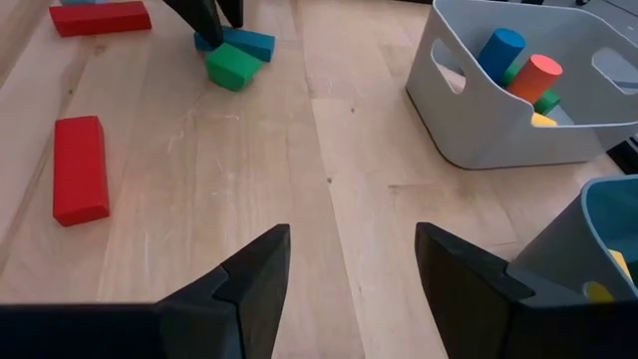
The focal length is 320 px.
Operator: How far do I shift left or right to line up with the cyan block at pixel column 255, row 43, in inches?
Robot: For the cyan block at pixel column 255, row 43: 2.8 inches to the left.
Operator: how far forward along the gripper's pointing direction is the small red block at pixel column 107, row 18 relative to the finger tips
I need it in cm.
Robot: 22.2 centimetres along the approach axis.
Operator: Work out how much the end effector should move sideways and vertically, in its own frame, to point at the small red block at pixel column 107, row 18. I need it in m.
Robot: To line the gripper up with the small red block at pixel column 107, row 18 in its own frame, it should move 0.202 metres to the left and 0.092 metres up.
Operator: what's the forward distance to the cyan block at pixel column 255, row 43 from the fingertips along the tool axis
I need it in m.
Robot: 0.234 metres or so.
